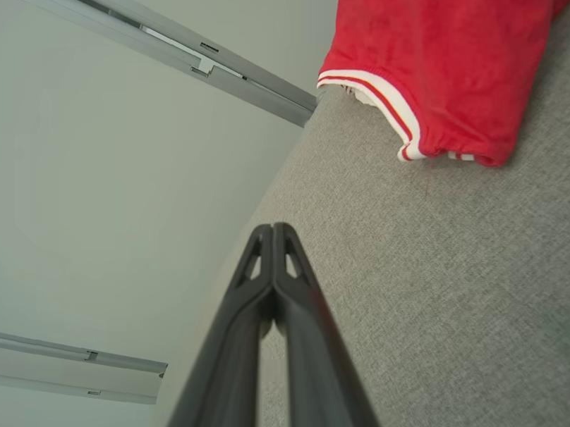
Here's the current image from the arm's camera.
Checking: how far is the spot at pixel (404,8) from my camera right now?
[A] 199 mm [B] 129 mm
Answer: A
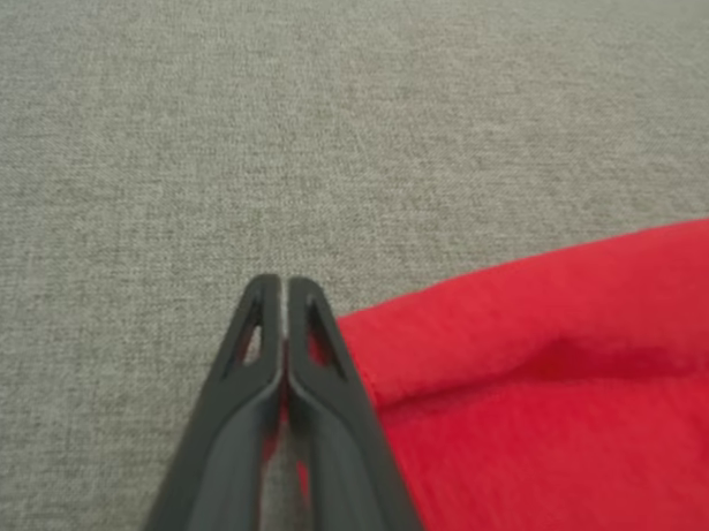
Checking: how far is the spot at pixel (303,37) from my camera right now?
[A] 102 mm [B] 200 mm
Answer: B
